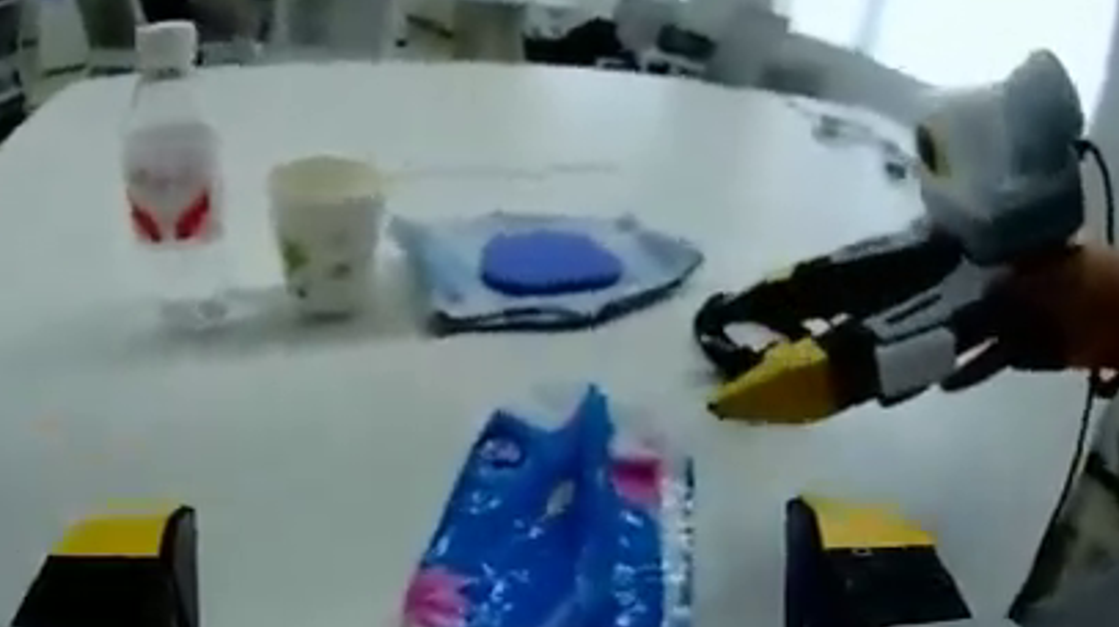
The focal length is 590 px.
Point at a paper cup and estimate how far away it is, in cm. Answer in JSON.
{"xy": [328, 229], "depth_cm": 31.2}
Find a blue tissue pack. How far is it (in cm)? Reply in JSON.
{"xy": [556, 548], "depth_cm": 20.9}
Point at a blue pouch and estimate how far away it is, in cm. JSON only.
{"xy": [548, 268], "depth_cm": 40.8}
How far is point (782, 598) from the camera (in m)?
0.200
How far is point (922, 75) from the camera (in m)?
1.838
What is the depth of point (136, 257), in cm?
37.9
